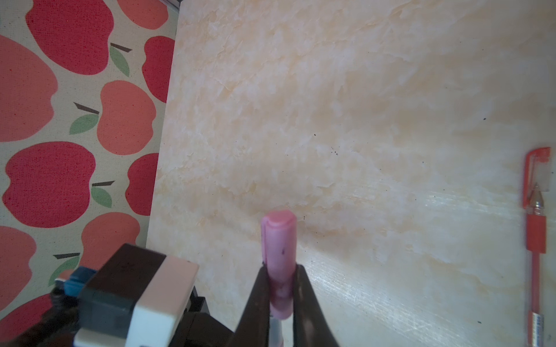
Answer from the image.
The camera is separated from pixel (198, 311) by 17.4 cm.
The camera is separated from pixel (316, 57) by 30.2 cm.
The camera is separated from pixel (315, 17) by 30.9 cm.
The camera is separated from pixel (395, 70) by 24.0 cm.
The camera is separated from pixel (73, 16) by 44.0 cm.
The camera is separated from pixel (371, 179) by 24.6 cm.
